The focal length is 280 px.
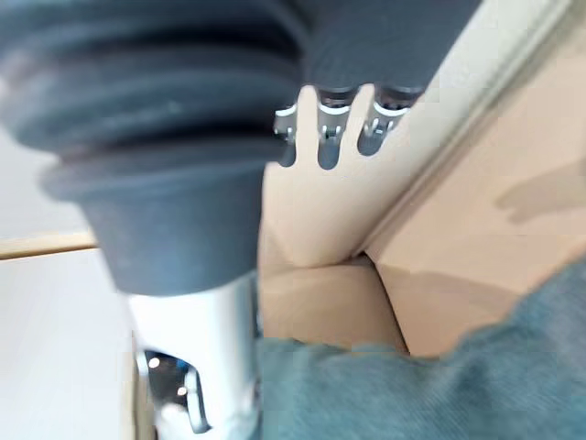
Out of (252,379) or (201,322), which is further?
(252,379)

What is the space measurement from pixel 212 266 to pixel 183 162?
2.7cm

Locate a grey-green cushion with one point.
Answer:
[439,386]

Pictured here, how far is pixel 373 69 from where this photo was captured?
3.08 inches

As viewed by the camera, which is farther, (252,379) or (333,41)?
(252,379)

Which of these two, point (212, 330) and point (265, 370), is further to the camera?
point (265, 370)

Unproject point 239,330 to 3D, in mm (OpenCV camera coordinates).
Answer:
(-13, 29, 81)

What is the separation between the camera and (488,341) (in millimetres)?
121

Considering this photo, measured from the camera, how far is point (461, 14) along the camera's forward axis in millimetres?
63

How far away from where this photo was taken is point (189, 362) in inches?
3.15

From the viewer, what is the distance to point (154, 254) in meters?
0.061

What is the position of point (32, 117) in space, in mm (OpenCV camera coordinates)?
(-38, -17, 41)

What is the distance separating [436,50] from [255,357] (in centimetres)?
10.4

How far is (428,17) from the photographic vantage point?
0.063 meters

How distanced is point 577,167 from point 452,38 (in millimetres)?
232

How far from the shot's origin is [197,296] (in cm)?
6.9

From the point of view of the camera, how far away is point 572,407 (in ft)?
0.306

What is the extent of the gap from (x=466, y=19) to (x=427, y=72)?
0.017m
